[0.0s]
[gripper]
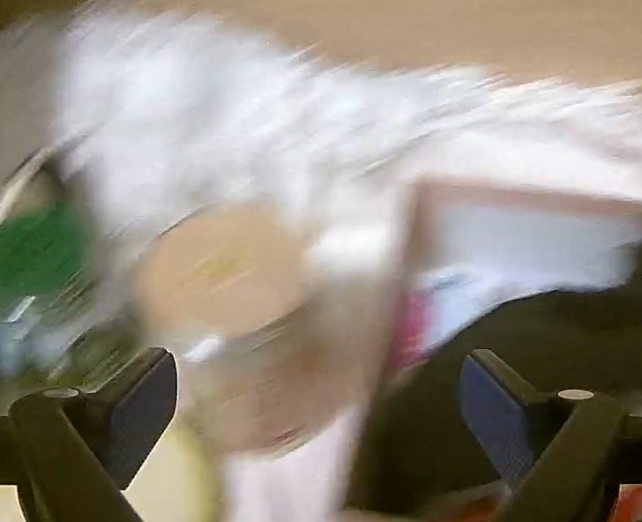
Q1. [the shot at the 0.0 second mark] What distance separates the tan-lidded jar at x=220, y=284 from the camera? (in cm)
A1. 25.7 centimeters

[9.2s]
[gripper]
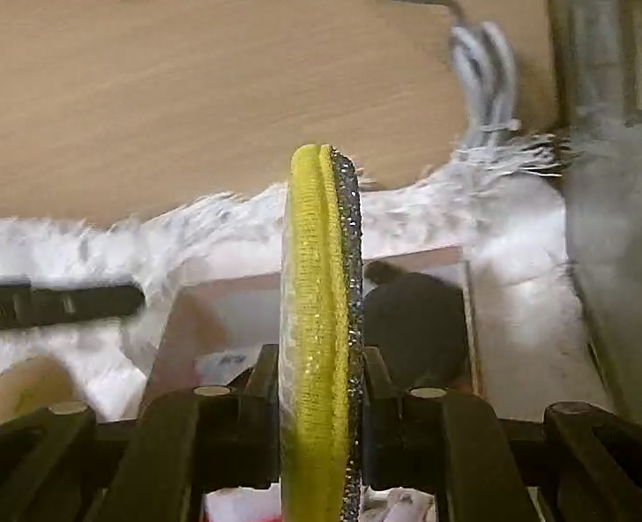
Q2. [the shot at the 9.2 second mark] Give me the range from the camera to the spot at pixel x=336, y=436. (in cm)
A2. 9.7 centimeters

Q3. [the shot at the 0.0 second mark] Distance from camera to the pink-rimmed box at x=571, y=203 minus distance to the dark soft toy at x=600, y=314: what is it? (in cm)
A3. 5.9 centimeters

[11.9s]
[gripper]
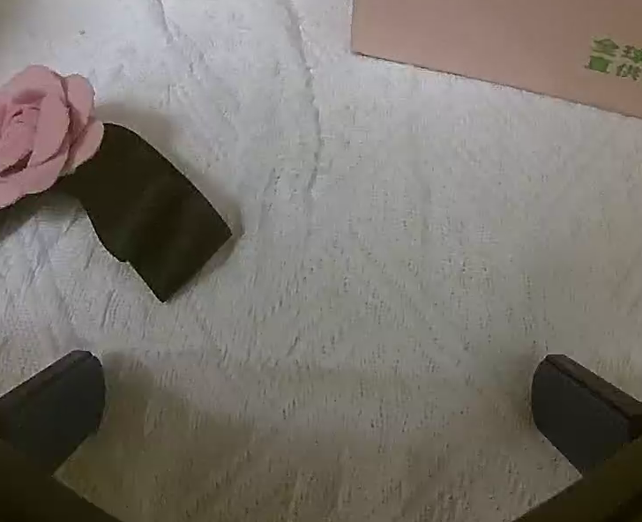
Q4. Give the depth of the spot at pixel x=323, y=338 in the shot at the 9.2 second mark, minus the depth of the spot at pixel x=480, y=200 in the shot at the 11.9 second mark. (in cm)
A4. -7.5 centimeters

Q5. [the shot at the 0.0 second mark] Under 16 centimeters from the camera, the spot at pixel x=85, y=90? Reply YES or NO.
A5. NO

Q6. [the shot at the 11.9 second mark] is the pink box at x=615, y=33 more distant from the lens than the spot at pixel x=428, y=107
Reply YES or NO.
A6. NO

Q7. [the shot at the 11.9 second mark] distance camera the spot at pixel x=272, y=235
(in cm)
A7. 16.9 centimeters

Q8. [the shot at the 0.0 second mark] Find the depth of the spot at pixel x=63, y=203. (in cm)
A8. 35.9 centimeters

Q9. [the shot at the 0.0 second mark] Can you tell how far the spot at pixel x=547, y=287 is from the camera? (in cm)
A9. 37.1 centimeters

